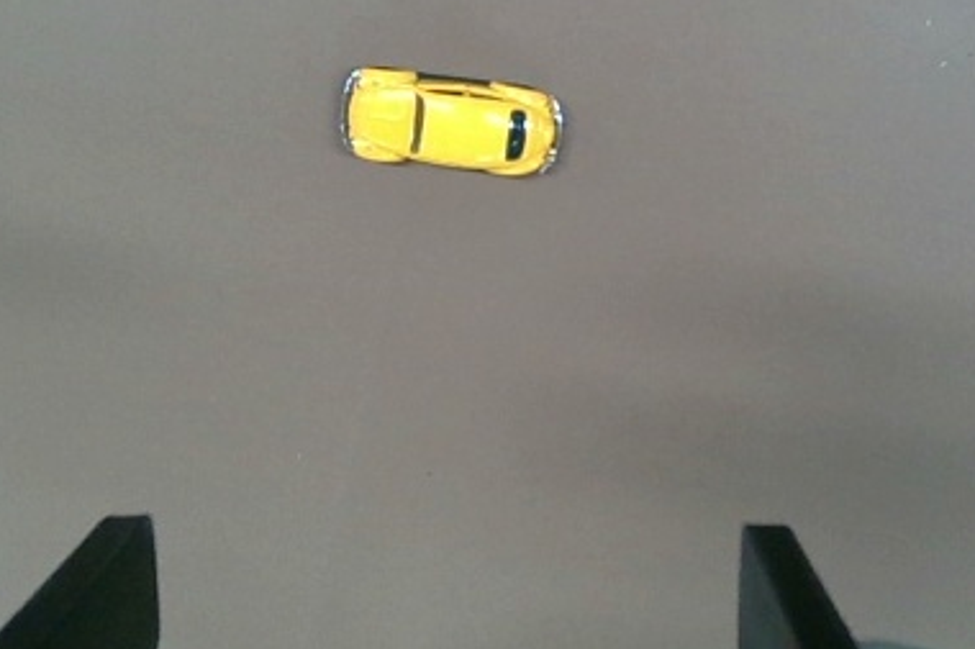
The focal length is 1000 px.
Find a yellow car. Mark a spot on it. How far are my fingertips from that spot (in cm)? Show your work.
Where the fingertips would meet: pixel (456, 545), depth ≈ 16.4 cm
Yellow car: pixel (398, 116), depth ≈ 49.6 cm
Forward = object depth − fingertip depth = 49.6 − 16.4 = 33.2 cm
Right of the fingertips ≈ -5.1 cm
Down from the fingertips ≈ -9.3 cm
Total distance = √(forward² + right² + down²) = √(33.2² + (-5.1)² + (-9.3)²) = 34.9 cm
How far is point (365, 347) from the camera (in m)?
0.553
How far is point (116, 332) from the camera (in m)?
0.551
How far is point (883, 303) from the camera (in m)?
0.547
